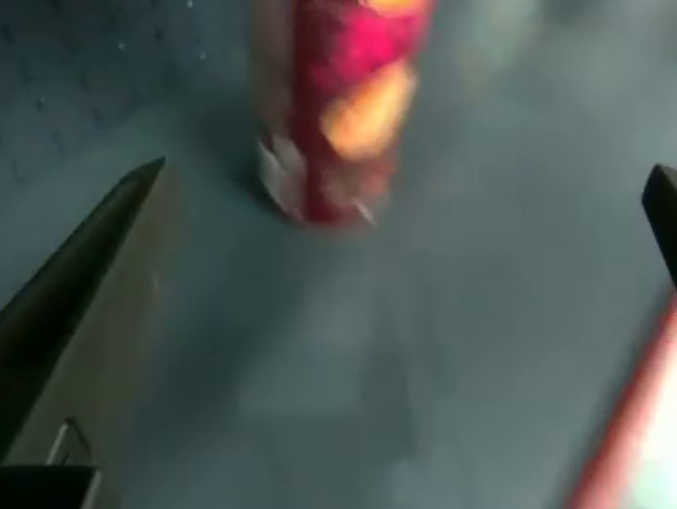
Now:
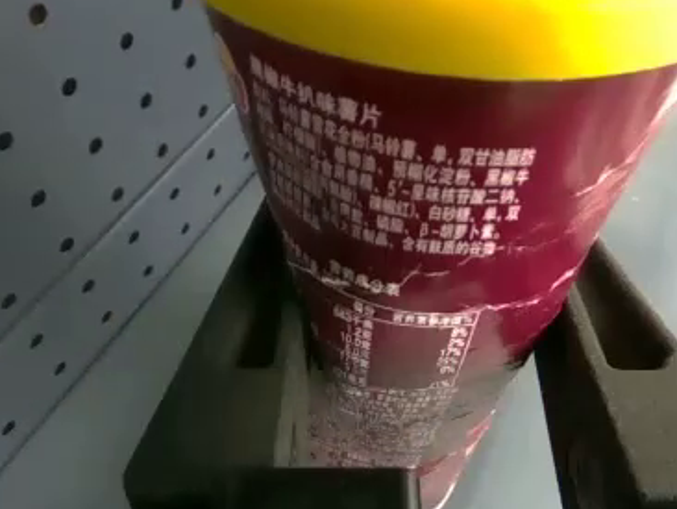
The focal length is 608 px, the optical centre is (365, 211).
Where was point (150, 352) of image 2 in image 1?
[196, 95]
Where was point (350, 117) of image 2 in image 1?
out of view
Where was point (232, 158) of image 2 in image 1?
out of view
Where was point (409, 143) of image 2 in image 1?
out of view
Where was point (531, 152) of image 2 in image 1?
out of view
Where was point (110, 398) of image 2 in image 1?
[166, 115]
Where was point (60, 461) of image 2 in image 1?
[130, 143]
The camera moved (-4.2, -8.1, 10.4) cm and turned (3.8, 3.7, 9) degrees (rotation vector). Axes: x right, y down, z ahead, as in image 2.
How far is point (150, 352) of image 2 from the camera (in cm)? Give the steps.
Match in image 1: (196, 95)
Lens distortion: small
Corrected for the turn = (196, 95) rotated by (-3.8, -3.7, -9) degrees = (142, 165)
Disparity in y = 165 - 352 = -187 px
Pixels from centre = 165 - 211 = -46 px
Depth = (focal length * move down - pixels from centre * move ahead) / disparity = (608 * (-8.1) - (-46) * 10.4) / (-187) = (-4924.8 - (-478.4)) / (-187) = -4446.4 / (-187) = 23.8 cm
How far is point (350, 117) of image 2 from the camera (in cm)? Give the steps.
Match in image 1: out of view, so can't triangulate
Estimated depth ≈ 5.3 cm
